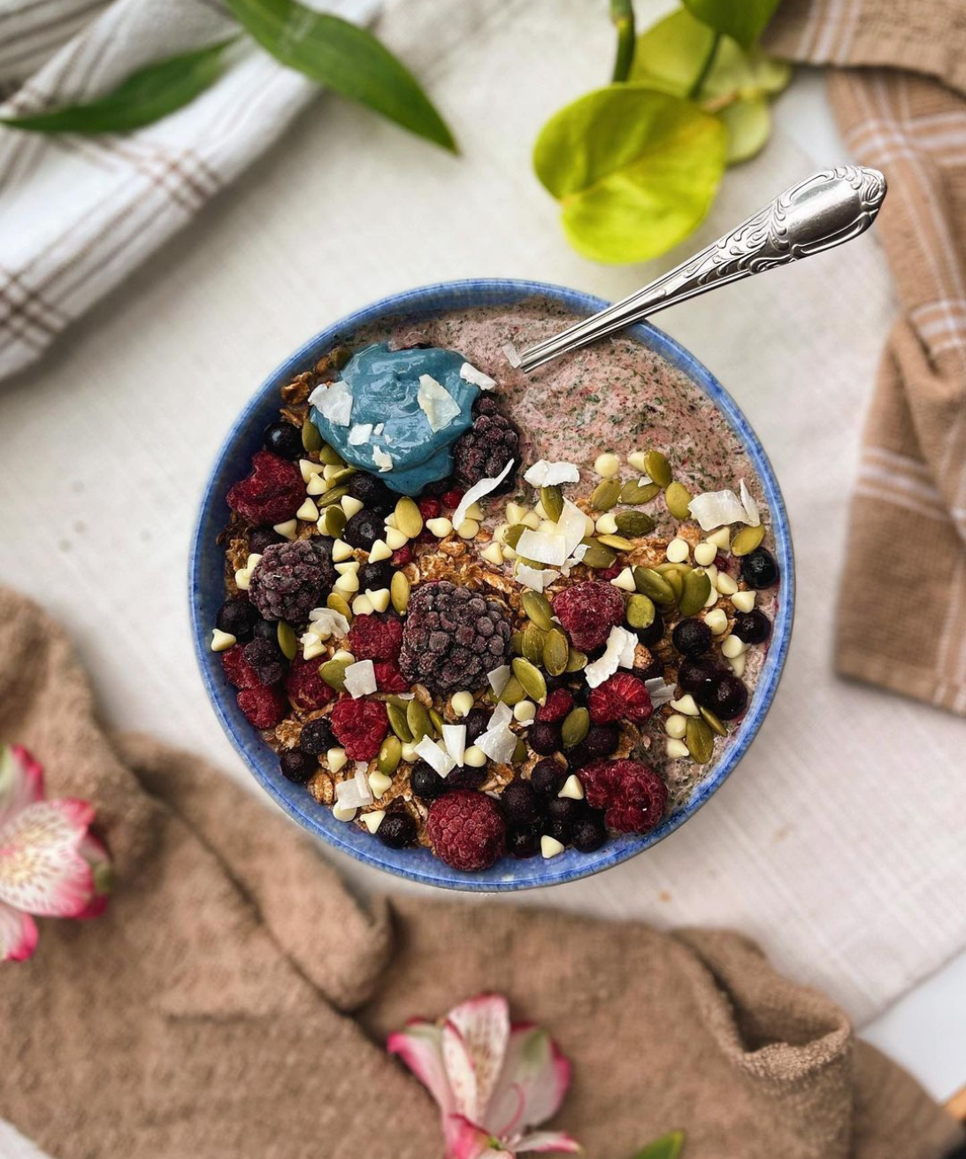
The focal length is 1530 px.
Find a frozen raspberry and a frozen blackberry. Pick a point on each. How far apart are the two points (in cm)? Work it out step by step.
Frozen raspberry: pixel (625, 794), depth ≈ 35.0 cm
Frozen blackberry: pixel (452, 638), depth ≈ 34.8 cm
Offset across the image ≈ 5.3 cm
Depth offset = 35.0 − 34.8 = 0.2 cm
Straight-line distance = √(offset across the image² + depth offset²) = √(5.3² + 0.2²) = 5.3 cm
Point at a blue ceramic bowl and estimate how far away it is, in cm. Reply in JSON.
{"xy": [212, 598], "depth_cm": 38.0}
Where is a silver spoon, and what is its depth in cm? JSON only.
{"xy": [739, 255], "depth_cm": 36.1}
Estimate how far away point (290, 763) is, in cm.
36.7
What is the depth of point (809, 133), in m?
0.422
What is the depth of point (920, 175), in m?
0.408
